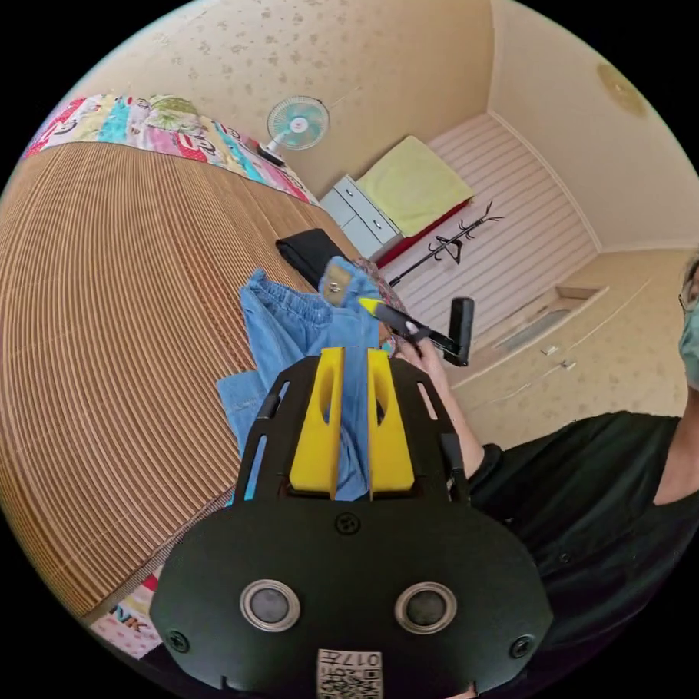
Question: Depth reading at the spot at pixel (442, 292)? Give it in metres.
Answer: Its depth is about 2.34m.

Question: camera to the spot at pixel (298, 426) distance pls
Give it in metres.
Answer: Somewhere near 0.08m.

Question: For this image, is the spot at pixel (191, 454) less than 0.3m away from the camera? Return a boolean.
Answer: True

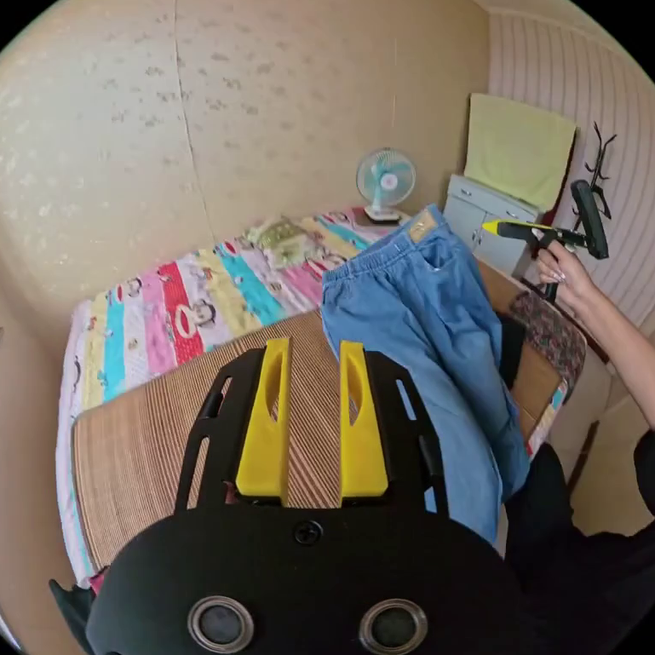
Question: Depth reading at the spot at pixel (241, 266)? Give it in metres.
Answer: Its depth is about 1.06m.

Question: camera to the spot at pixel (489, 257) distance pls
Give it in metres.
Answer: Somewhere near 1.84m.

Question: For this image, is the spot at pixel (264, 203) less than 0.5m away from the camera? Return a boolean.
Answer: False

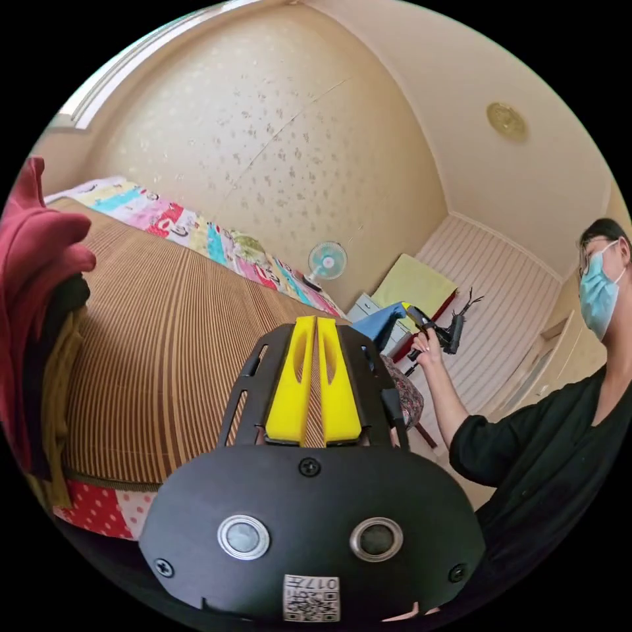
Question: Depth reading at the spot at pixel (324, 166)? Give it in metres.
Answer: Its depth is about 1.28m.

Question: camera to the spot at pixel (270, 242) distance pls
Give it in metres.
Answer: Somewhere near 1.52m.

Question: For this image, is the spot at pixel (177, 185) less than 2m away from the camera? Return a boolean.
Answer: True

